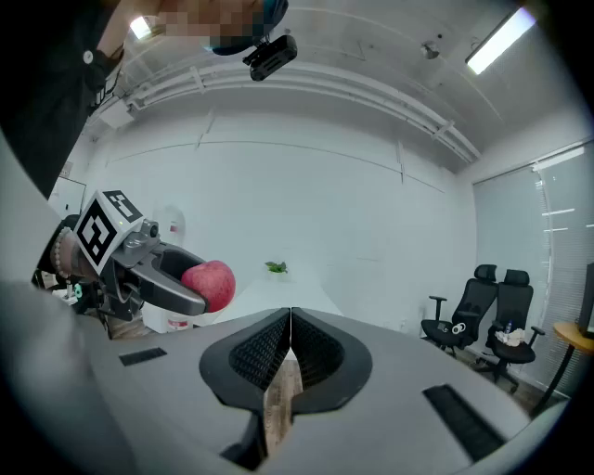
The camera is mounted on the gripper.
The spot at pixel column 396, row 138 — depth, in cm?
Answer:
134.0 cm.
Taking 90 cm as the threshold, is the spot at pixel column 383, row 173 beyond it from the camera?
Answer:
Yes.
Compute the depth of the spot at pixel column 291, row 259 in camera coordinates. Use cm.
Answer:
122.9 cm.
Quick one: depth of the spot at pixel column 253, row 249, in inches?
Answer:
47.7 in.
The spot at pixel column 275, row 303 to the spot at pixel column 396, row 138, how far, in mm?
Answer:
2232 mm.
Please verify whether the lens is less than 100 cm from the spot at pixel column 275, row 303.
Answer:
Yes.
